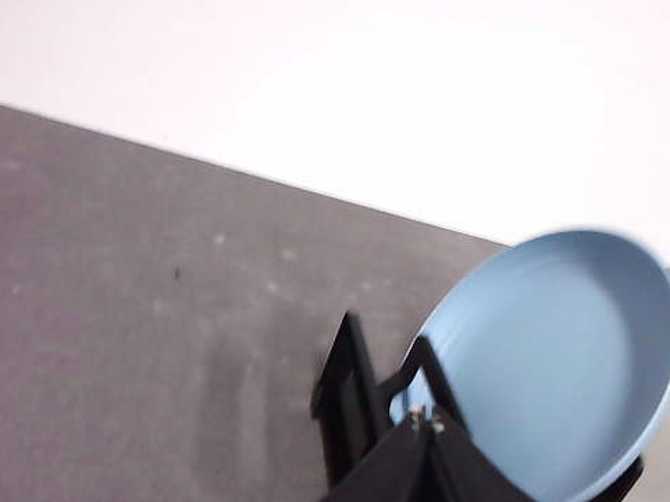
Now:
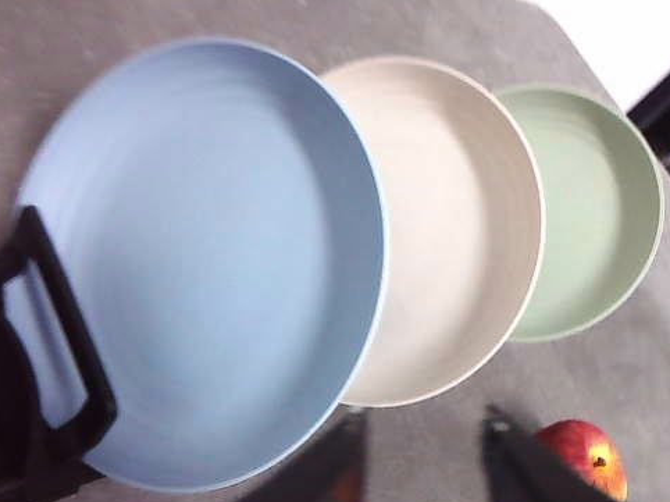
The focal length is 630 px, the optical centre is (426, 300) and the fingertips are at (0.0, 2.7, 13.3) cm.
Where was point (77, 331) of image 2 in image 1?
[450, 396]
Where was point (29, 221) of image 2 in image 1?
[421, 342]
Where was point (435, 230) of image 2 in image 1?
out of view
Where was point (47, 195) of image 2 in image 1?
[435, 332]
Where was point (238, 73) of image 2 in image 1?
[569, 253]
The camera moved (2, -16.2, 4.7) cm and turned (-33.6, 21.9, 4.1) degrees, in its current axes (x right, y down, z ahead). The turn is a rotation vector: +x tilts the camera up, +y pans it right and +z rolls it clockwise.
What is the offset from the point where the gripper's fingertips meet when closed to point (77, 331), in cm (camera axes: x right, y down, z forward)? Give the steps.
Same point in image 1: (450, 396)
Lens distortion: small
Without the rotation = (450, 396) rotated by (33.6, -21.9, -4.1) degrees = (176, 3)
Shift in y = 3 - 331 = -328 px
Pixels from centre = 3 - 300 = -297 px
Depth = (focal length * move down - pixels from centre * move ahead) / shift = (630 * (-16.2) - (-297) * 4.7) / (-328) = (-10206 - (-1395.9)) / (-328) = -8810.1 / (-328) = 26.9 cm
Right of the camera = (x - centre x) * depth / focal length = (77 - 426) * 26.9 / 630 = -14.9 cm
Down from the camera = (y - centre y) * depth / focal length = (331 - 300) * 26.9 / 630 = 1.3 cm
From the fingertips = (right, down, depth) - fingertips = (-14.9, 1.3, 26.9) - (0.0, 2.7, 13.3) = (-14.9, -1.4, 13.6) cm
Between the fingers? no
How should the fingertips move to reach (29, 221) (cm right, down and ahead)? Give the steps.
Same point in image 1: (421, 342)
Lens distortion: small
Without the rotation = (421, 342) rotated by (33.6, -21.9, -4.1) degrees = (125, -70)
Shift in y = -70 - 221 = -291 px
Pixels from centre = -70 - 300 = -370 px
Depth = (focal length * move down - pixels from centre * move ahead) / shift = (630 * (-16.2) - (-370) * 4.7) / (-291) = (-10206 - (-1739)) / (-291) = -8467 / (-291) = 29.1 cm
Right of the camera = (x - centre x) * depth / focal length = (29 - 426) * 29.1 / 630 = -18.3 cm
Down from the camera = (y - centre y) * depth / focal length = (221 - 300) * 29.1 / 630 = -3.6 cm
From the fingertips = (right, down, depth) - fingertips = (-18.3, -3.6, 29.1) - (0.0, 2.7, 13.3) = (-18.3, -6.3, 15.8) cm
Between the fingers? no
